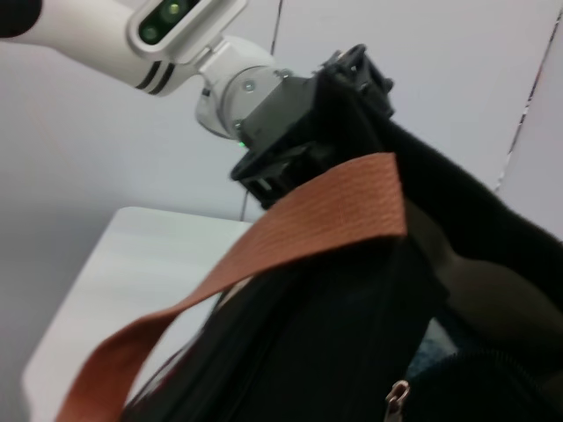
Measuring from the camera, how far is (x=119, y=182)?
790 millimetres

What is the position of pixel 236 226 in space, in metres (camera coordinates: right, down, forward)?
(-0.077, 0.021, 0.797)

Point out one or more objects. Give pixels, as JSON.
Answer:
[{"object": "zipper", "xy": [398, 392]}]

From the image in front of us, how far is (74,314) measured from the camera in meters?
0.565

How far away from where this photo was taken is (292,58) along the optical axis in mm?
738

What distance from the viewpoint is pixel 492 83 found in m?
0.783

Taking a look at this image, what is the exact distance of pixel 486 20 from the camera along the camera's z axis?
74.3 centimetres

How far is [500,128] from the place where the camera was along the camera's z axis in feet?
2.674

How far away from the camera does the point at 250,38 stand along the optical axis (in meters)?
0.720

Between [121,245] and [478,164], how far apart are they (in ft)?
1.793

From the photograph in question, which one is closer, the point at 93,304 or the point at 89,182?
the point at 93,304

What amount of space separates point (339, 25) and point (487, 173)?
0.335 m

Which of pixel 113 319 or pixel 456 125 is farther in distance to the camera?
pixel 456 125

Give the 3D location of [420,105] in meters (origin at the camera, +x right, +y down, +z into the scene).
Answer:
(0.195, -0.157, 0.787)

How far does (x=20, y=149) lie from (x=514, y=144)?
28.65 inches

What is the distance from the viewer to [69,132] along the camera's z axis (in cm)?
75.2

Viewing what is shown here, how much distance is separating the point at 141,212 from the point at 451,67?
0.495 meters
